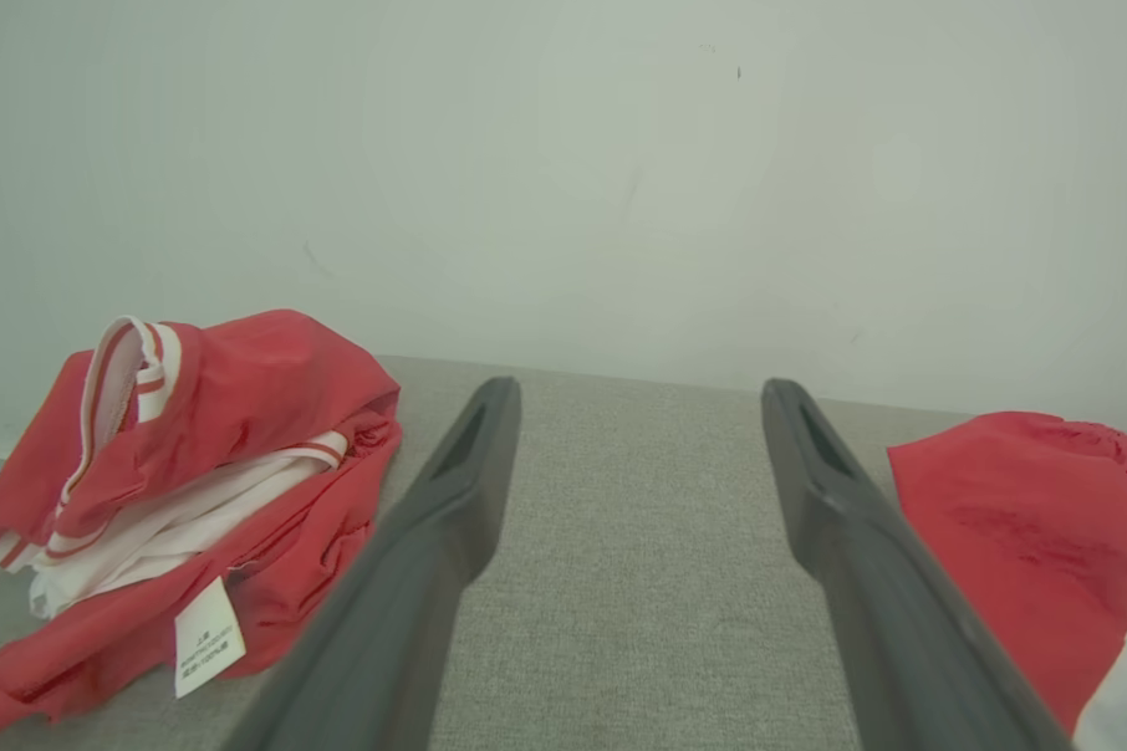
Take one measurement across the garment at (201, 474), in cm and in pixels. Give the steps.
True size ≈ 19.0 cm
Edges: (53, 719), (299, 313)
Size in pixels = √((299 - 53)² + (719 - 313)²) = 475 px
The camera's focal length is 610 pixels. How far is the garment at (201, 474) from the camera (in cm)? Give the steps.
Distance = focal length × true size / size in pixels = 610 × 19.0 / 475 = 24.4 cm
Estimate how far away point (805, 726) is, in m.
0.229
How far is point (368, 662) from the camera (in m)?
0.061
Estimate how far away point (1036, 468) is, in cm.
30.2
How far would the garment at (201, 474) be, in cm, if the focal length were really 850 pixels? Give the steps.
Distance = focal length × true size / size in pixels = 850 × 19.0 / 475 = 34.0 cm
